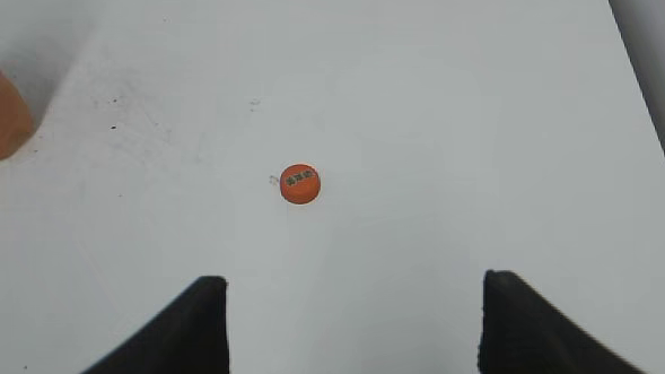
What advance is still needed to bring the fingertips level with the orange cap seen at (x=299, y=177), in inches? Roughly is fine. Format: JSON -> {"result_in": 11}
Which side would I find the orange cap seen at (x=299, y=177) on relative to my fingers, left or right? Format: JSON -> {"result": "left"}
